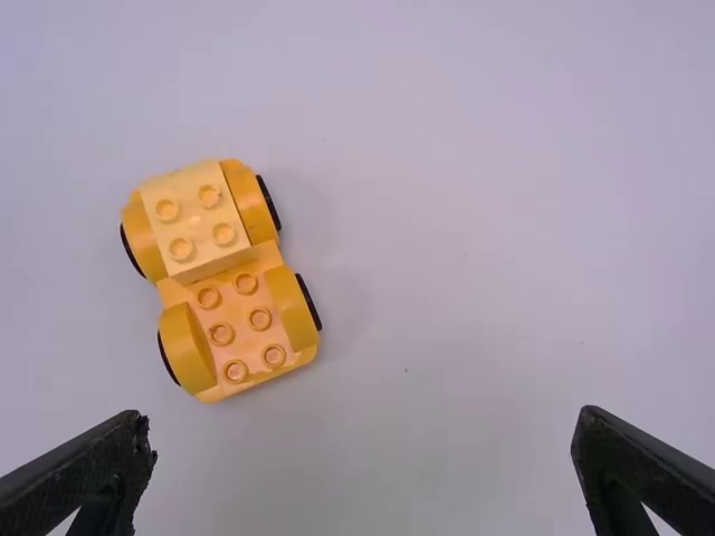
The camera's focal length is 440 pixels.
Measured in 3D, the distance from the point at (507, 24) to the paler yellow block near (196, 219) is 206 mm.
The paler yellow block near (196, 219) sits 162 mm from the camera.
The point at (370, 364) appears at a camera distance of 195 mm.
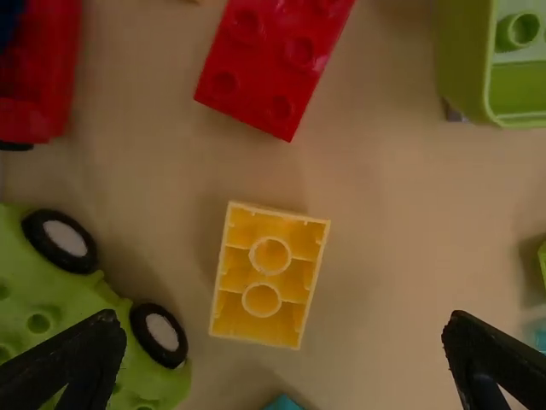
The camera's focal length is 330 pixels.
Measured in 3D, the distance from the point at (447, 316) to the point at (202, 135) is 124 mm.
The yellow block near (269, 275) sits 111 mm from the camera.
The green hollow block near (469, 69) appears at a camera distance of 89 mm.
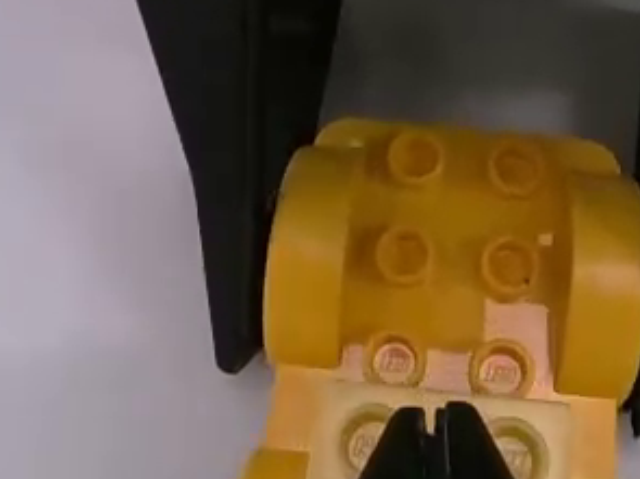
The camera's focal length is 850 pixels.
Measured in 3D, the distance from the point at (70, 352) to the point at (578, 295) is 88 mm.
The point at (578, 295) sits 118 mm from the camera.
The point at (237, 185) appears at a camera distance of 128 mm.
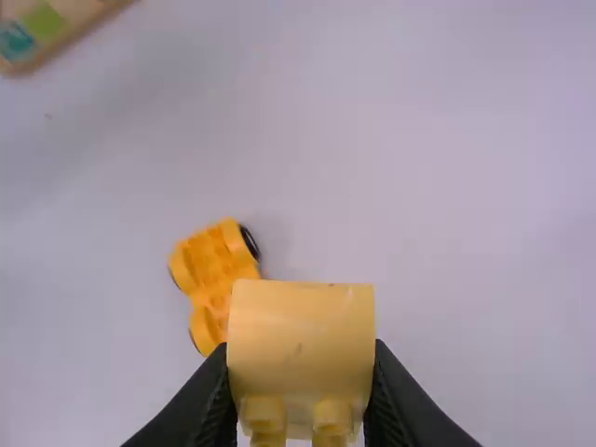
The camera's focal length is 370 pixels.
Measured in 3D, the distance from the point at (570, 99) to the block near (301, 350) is 313 mm.
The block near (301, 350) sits 78 mm from the camera.
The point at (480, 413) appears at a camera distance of 218 mm.
